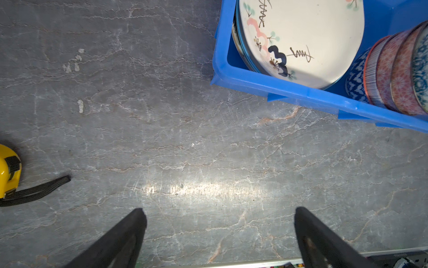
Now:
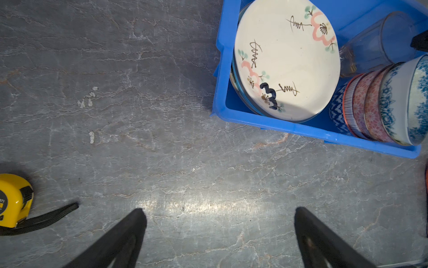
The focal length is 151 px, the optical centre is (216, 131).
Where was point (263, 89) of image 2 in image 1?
[272, 53]
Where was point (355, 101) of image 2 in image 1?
[380, 66]
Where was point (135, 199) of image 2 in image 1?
[131, 174]
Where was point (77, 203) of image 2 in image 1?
[68, 176]
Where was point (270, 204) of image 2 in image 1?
[275, 184]
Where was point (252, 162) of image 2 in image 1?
[257, 138]
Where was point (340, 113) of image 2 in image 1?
[360, 83]
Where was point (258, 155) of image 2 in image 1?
[263, 131]
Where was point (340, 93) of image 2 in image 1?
[361, 59]
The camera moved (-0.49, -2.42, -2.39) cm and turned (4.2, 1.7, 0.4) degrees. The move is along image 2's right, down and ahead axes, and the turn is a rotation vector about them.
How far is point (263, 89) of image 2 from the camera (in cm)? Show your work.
Same point in image 1: (272, 53)
Lens distortion: small, but non-square pixels can throw off triangulation
Depth ≈ 25.2 cm
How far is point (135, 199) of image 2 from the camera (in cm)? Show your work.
Same point in image 1: (131, 174)
Lens distortion: small, but non-square pixels can throw off triangulation
Depth ≈ 24.3 cm
